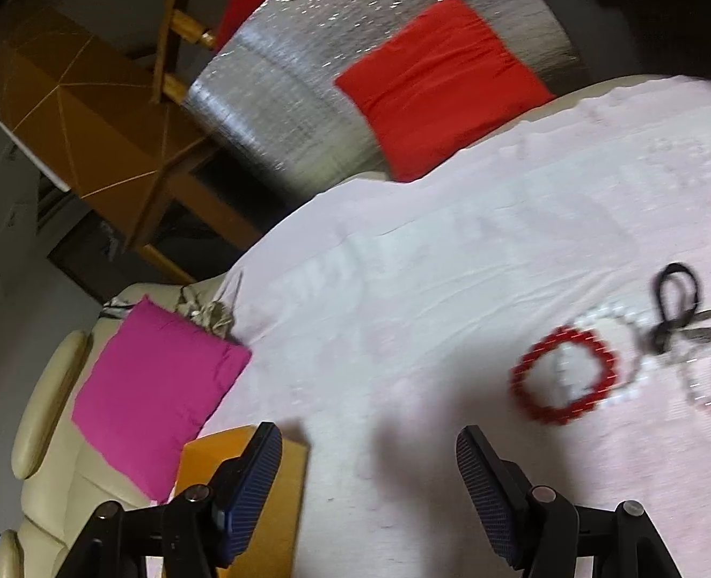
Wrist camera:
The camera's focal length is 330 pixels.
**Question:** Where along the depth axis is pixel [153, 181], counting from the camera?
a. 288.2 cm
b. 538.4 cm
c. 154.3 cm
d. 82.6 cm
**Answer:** d

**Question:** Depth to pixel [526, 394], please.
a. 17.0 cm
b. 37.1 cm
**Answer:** a

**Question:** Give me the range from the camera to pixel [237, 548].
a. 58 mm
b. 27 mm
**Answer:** a

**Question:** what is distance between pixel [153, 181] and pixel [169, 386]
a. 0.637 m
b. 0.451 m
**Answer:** a

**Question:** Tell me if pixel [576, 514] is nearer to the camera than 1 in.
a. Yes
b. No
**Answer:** b

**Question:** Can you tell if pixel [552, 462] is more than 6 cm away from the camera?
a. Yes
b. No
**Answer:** a

